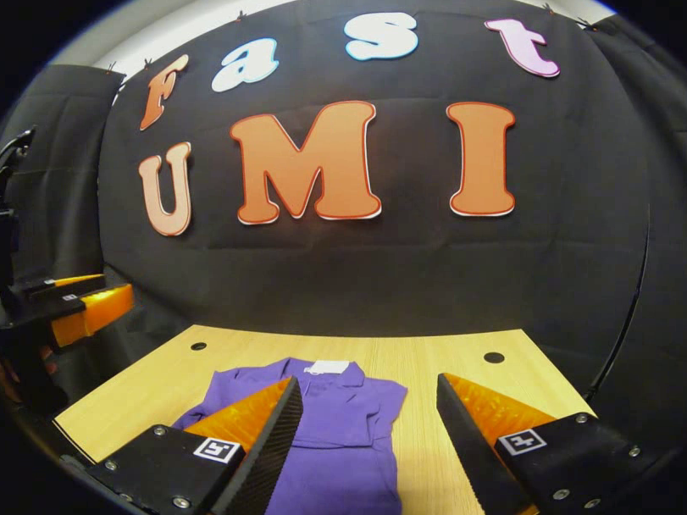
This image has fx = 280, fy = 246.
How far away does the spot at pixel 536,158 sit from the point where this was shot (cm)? around 46.2 cm
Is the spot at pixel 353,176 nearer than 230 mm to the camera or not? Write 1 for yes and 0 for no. 0
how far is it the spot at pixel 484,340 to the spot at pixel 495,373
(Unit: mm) around 172 mm
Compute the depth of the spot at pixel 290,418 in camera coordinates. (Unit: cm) around 11.5 cm
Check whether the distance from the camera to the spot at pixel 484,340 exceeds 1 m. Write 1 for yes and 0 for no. 0
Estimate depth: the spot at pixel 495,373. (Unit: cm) around 47.9 cm
